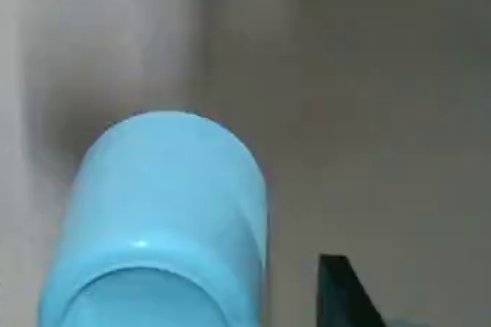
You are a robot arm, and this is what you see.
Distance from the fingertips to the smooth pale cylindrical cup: 3.1 cm.
